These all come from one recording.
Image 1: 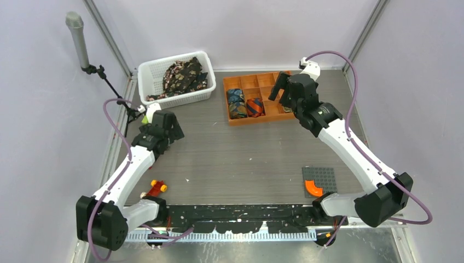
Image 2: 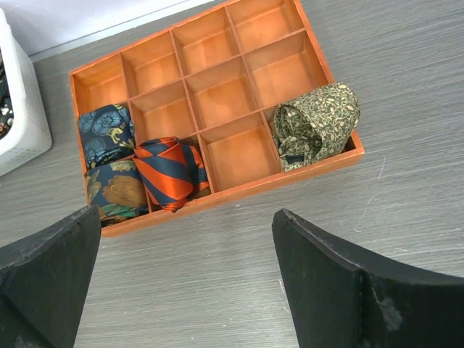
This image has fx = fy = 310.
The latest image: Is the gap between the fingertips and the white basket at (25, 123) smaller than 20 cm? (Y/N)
N
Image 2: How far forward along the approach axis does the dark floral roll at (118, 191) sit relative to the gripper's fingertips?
15.4 cm
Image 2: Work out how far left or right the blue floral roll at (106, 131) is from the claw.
left: 10.8 cm
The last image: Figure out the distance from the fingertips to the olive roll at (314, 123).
22.2 cm
